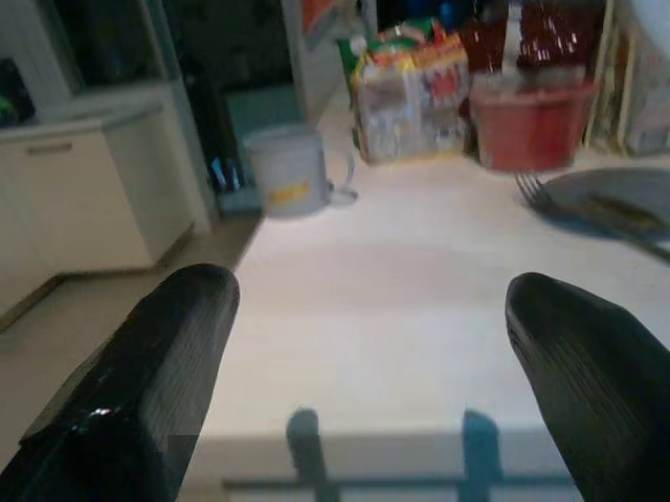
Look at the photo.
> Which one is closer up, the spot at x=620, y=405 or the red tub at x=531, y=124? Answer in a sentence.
Comparing the spot at x=620, y=405 with the red tub at x=531, y=124, the nearer to the camera is the spot at x=620, y=405.
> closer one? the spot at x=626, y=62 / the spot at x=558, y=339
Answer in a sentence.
Comparing how far the spot at x=626, y=62 and the spot at x=558, y=339 are from the camera, the nearer is the spot at x=558, y=339.
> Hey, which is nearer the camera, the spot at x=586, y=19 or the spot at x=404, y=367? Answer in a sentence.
Of the spot at x=586, y=19 and the spot at x=404, y=367, the one in front from the camera's view is the spot at x=404, y=367.
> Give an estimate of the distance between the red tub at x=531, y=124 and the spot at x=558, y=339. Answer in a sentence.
The segment joining the red tub at x=531, y=124 and the spot at x=558, y=339 has a length of 408 mm.
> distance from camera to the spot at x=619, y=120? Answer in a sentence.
From where the picture was taken, the spot at x=619, y=120 is about 455 mm away.
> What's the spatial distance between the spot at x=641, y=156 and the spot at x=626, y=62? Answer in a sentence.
The 3D distance between the spot at x=641, y=156 and the spot at x=626, y=62 comes to 98 mm.
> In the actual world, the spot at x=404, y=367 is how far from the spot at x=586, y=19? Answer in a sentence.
The segment joining the spot at x=404, y=367 and the spot at x=586, y=19 has a length of 473 mm.
